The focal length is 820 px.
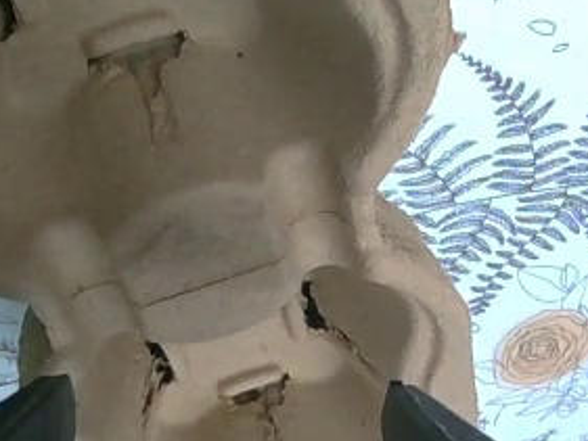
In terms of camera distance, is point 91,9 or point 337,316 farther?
point 337,316

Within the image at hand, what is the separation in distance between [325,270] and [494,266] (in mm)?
91

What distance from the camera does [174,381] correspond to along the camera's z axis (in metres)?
0.23

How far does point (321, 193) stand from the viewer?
0.17m

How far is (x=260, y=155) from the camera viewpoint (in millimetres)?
161

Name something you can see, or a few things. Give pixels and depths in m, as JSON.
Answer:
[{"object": "cardboard cup carrier", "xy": [170, 105], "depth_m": 0.166}]

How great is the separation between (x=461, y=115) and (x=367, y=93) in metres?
0.10

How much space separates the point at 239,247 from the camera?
6.29 inches

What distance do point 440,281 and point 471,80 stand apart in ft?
0.25

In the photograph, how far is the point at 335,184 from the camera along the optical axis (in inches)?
6.43

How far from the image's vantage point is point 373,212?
6.51 inches

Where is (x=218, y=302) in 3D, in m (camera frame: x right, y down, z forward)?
(-0.015, 0.017, 0.164)

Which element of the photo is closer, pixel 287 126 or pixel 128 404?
pixel 287 126

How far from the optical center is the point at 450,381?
196 mm

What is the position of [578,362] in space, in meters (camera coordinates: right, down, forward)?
(0.109, 0.055, 0.318)

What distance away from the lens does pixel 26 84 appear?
0.17m

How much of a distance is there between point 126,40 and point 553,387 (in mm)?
228

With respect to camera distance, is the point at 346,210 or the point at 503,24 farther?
the point at 503,24
